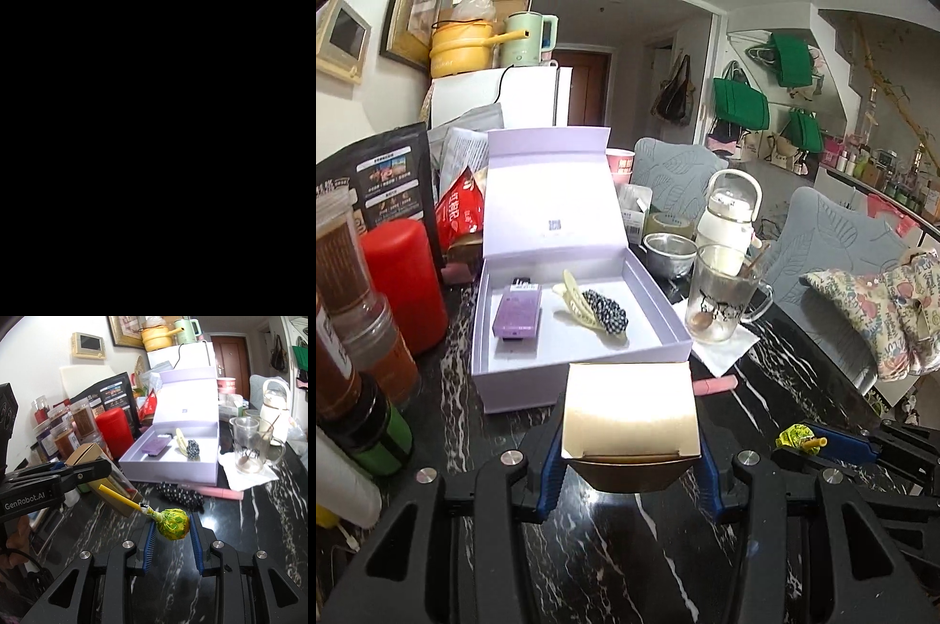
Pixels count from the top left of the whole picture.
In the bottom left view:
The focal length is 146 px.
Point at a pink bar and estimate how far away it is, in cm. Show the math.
Location: (220, 493)
Opposite edges: (177, 486), (243, 496)
Size in the image = √((243 - 177)² + (496 - 486)²) = 67 px
Real size ≈ 12.8 cm
Distance = focal length × real size / size in the image = 146 × 12.8 / 67 = 27.9 cm
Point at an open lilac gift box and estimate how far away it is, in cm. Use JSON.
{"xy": [176, 456], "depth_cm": 39.0}
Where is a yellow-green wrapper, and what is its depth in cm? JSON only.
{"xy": [174, 524], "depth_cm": 10.6}
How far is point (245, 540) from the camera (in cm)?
18.9
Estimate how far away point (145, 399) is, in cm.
66.3
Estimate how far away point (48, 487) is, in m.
0.065
